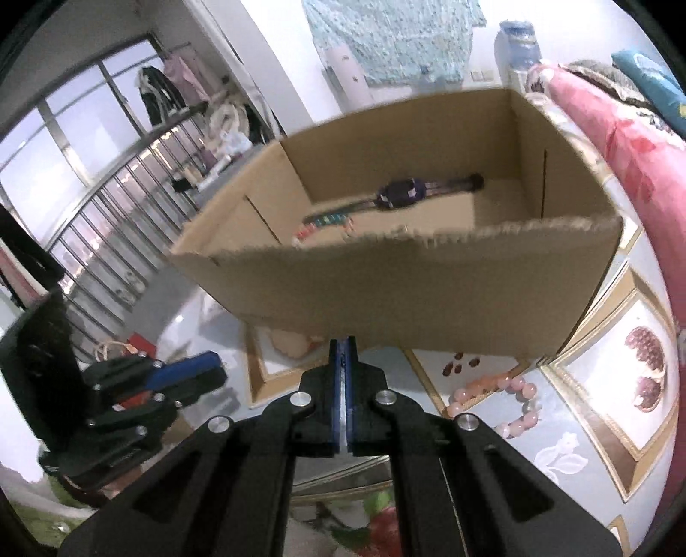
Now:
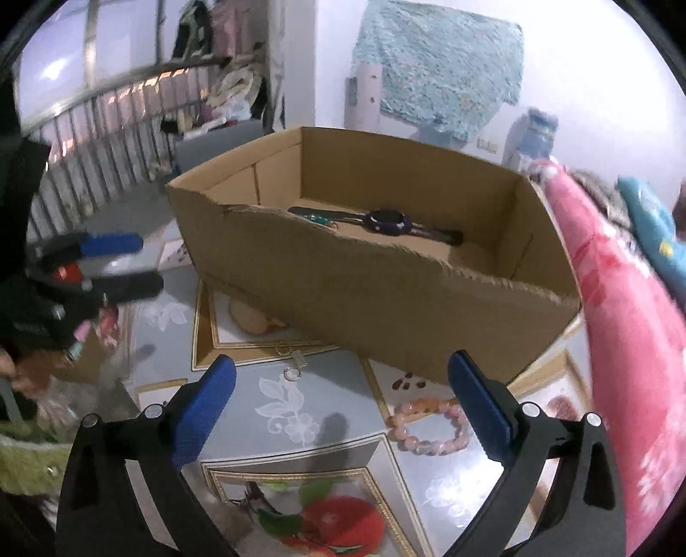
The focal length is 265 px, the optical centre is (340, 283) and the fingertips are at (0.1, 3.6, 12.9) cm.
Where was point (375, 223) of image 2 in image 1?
[387, 202]
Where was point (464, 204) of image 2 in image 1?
[468, 143]
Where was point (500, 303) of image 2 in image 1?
[517, 256]
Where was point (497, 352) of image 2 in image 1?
[544, 307]
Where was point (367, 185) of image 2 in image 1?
[365, 164]
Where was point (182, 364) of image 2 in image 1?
[241, 404]
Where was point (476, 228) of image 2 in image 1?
[492, 164]
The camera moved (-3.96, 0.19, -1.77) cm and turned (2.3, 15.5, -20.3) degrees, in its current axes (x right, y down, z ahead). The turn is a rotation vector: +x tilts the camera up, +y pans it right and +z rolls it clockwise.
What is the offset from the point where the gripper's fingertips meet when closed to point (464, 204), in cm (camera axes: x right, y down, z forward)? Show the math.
In image 1: (468, 143)
Lens distortion: too large to triangulate
Depth ≈ 28.8 cm
Right of the camera ≈ 15.2 cm
Down from the camera ≈ -9.7 cm
From the fingertips = (right, down, depth) - fingertips = (15.2, -9.7, 28.8) - (0.1, 3.6, 12.9) = (15.1, -13.3, 15.9) cm
If I closed now, would that point be between the fingertips? no
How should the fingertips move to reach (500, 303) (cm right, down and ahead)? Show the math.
In image 1: (517, 256)
Lens distortion: large, but it mostly cancels out here
With the camera's turn undone = (517, 256) rotated by (-2.3, -15.5, 20.3) degrees = (425, 313)
Disparity in x = 425 - 500 = -75 px
Pixels from centre = 425 - 340 = 85 px
Depth = (focal length * move right - pixels from centre * move ahead) / disparity = (265 * (-3.96) - 85 * (-1.77)) / (-75) = (-1049.4 - (-150.45)) / (-75) = -898.95 / (-75) = 12.0 cm
Right of the camera ≈ 8.4 cm
Down from the camera ≈ 1.1 cm
From the fingertips = (right, down, depth) - fingertips = (8.4, 1.1, 12.0) - (0.1, 3.6, 12.9) = (8.3, -2.5, -0.9) cm
If I closed now, would that point be between the fingertips? no
